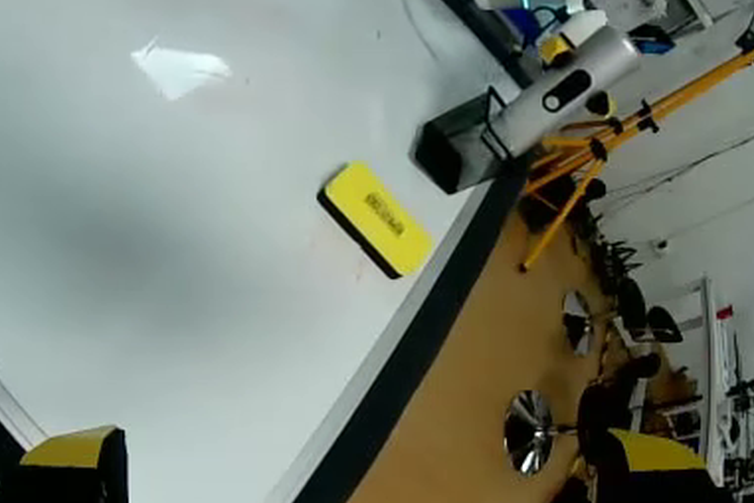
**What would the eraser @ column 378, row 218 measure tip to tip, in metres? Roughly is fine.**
0.11 metres

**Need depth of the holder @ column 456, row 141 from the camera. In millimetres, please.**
433 millimetres

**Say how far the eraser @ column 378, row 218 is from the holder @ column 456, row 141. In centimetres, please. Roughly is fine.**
14 centimetres

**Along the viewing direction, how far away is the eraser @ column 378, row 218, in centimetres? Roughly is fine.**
37 centimetres

